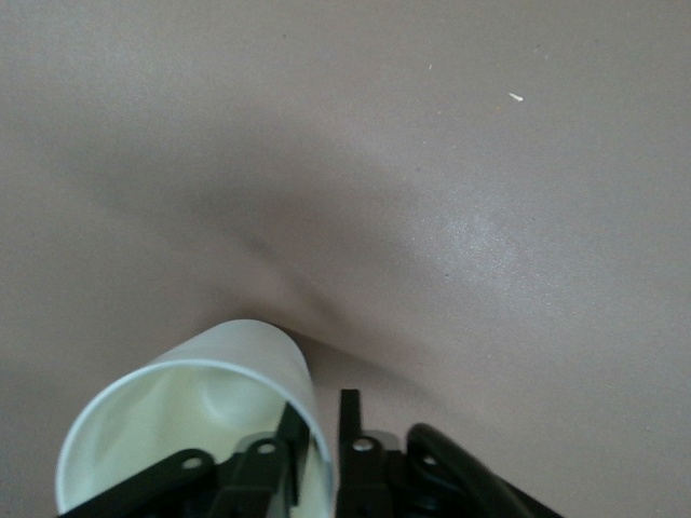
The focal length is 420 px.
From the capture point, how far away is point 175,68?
18.3 centimetres

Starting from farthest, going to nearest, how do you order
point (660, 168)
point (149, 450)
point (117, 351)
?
point (117, 351)
point (660, 168)
point (149, 450)

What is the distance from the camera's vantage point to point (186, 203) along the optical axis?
0.621 ft

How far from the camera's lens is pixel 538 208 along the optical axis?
0.18 m

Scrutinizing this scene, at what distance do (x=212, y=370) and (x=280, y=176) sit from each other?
0.09 meters

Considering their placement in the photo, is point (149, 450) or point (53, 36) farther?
point (53, 36)

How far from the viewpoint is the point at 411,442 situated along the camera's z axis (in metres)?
0.12

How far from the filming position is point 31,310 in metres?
0.20

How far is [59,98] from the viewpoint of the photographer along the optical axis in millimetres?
187

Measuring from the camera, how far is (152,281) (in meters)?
0.19

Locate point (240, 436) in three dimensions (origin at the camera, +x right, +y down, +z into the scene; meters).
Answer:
(-0.050, 0.081, 0.192)

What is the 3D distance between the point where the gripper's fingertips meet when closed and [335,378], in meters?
0.03

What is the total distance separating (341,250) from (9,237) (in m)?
0.16

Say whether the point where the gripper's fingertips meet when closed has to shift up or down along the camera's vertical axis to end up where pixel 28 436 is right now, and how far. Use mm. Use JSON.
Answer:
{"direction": "down", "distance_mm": 27}

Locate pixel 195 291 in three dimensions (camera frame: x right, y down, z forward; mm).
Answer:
(-71, 14, 193)

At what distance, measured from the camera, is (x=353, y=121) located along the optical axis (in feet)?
0.60

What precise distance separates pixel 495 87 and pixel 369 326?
0.12 meters

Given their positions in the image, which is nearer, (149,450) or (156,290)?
(149,450)

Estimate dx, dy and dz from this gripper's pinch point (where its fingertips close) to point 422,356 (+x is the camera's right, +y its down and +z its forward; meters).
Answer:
(0.045, -0.016, 0.027)

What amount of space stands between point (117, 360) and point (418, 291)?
147mm

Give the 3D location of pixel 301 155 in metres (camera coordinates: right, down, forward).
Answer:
(-0.020, -0.046, 0.185)

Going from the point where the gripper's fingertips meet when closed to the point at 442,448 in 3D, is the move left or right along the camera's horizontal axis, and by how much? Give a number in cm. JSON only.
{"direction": "right", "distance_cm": 3.6}

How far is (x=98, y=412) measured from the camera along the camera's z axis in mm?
130

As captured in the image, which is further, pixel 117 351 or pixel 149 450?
pixel 117 351

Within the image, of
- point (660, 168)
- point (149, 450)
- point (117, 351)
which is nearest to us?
point (149, 450)

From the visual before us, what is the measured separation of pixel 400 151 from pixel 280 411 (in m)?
0.13

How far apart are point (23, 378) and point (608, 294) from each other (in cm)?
27.8
